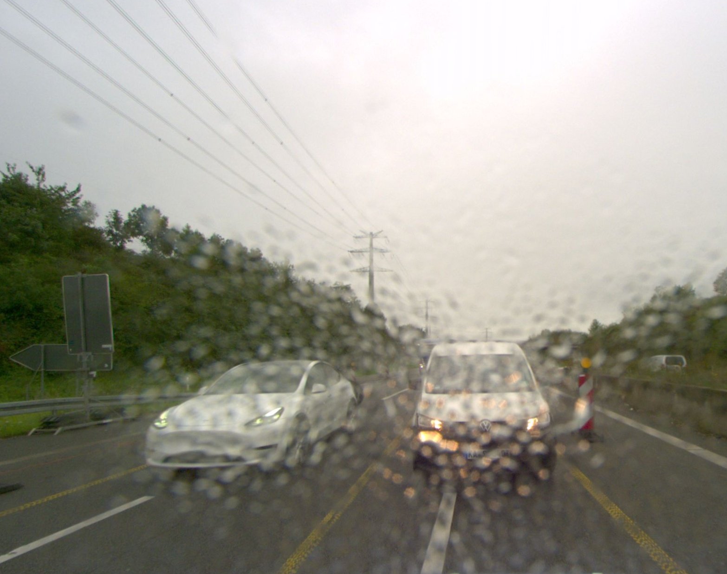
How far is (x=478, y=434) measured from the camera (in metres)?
4.32

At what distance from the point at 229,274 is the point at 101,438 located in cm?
4496

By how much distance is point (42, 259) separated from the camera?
3748cm

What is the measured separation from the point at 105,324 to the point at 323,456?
7.76 m

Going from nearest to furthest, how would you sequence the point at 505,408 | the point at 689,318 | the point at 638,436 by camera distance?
the point at 505,408, the point at 638,436, the point at 689,318

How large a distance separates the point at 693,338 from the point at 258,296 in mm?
59381

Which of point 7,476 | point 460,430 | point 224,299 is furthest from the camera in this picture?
point 224,299

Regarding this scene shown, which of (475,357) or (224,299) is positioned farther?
(224,299)

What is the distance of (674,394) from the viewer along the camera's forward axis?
319 inches

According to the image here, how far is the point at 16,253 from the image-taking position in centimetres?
3855

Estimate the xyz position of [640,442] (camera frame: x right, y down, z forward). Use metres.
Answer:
(5.05, 2.78, 6.53)

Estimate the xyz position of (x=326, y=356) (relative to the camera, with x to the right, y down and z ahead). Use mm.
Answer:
(-3804, 8016, 49312)

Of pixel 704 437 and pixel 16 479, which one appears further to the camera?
pixel 16 479

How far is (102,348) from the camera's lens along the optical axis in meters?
12.4

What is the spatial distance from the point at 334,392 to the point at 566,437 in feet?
14.9

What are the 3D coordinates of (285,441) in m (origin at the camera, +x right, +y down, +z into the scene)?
(-1.00, 2.07, 5.69)

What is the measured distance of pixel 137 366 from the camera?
3155 centimetres

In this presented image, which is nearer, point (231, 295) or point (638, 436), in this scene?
point (638, 436)

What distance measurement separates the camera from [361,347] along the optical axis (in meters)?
62.4

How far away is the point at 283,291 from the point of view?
65009 millimetres

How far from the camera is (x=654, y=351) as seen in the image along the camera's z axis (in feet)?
199

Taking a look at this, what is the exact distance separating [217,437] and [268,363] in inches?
1409

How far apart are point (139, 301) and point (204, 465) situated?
29672 millimetres
